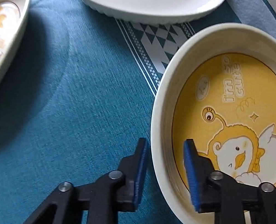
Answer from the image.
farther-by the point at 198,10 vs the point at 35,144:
20 millimetres
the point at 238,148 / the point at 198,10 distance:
129 millimetres
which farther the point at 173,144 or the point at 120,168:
the point at 173,144
